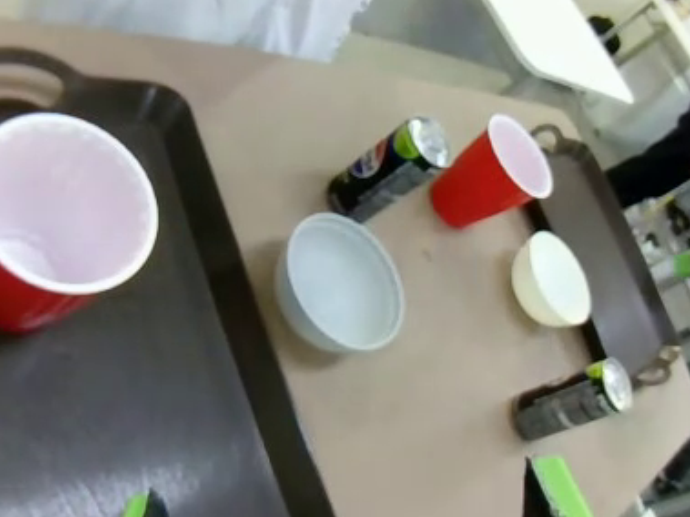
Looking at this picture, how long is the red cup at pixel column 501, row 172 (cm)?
12.8 cm.
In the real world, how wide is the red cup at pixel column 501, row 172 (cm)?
8.0 cm.
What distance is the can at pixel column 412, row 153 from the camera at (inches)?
20.8 in.
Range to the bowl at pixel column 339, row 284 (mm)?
548 mm.
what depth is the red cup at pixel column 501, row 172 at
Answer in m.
0.639 m.
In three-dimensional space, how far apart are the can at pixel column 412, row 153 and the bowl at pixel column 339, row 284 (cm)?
12.3 cm.
